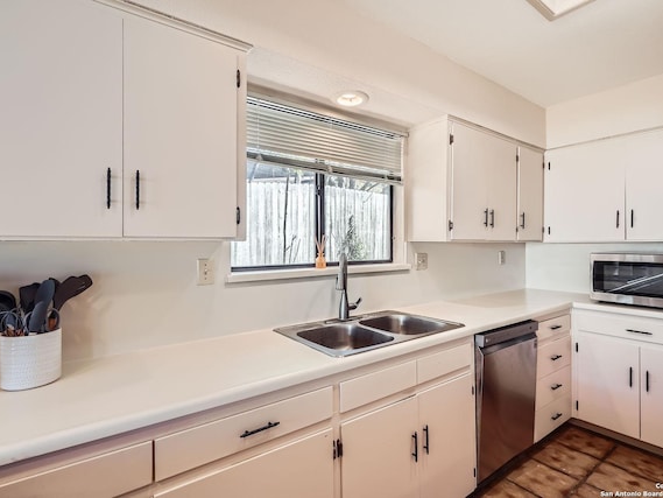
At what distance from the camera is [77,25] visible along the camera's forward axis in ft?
3.47

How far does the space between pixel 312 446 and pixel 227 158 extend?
106cm

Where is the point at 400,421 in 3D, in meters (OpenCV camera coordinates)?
(0.28, 0.71, 1.47)

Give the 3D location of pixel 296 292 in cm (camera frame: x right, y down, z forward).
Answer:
(-18, 22, 187)

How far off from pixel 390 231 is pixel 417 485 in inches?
55.8

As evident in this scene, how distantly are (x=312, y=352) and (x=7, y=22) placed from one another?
136 cm

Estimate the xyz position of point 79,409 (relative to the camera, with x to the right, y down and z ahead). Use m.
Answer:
(-0.65, 0.42, 0.94)

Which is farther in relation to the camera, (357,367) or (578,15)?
(578,15)

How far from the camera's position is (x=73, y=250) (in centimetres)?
131

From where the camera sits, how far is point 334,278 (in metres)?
2.01

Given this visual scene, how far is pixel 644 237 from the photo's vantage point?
93.3 inches

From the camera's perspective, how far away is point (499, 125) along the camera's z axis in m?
2.44

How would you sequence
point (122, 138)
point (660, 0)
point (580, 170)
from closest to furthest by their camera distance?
point (122, 138) < point (660, 0) < point (580, 170)

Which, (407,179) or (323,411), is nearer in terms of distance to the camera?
(323,411)

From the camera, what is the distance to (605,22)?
69.3 inches

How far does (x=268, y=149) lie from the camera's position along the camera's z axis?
178cm

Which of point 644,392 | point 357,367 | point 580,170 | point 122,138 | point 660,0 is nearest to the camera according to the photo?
point 122,138

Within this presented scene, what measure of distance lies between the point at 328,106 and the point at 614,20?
4.80 feet

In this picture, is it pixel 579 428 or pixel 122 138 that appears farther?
pixel 579 428

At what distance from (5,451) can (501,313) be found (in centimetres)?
219

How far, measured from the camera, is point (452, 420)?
5.49ft

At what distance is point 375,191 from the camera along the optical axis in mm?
2348

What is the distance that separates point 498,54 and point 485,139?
0.49 metres
